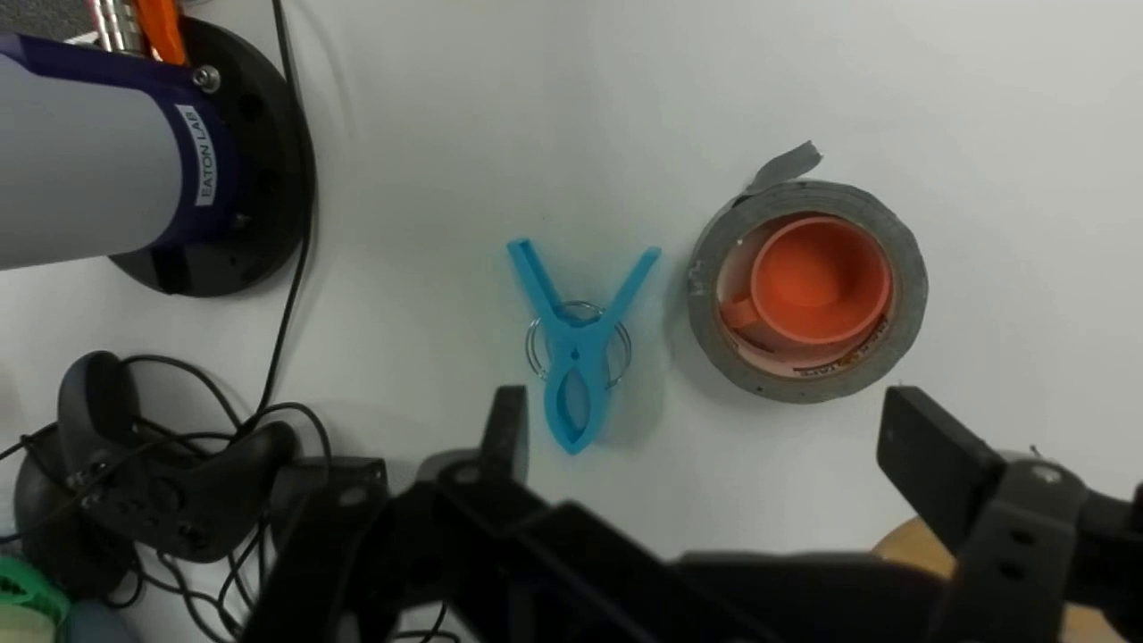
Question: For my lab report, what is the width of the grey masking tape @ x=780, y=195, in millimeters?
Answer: 104 mm

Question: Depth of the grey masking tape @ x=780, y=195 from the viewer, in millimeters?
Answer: 282 mm

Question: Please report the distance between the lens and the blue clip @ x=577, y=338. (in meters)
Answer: 0.347 m

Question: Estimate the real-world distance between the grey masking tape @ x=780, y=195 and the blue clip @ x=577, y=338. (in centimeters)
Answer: 12.5 cm

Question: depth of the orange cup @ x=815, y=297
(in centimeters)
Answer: 32.9 cm

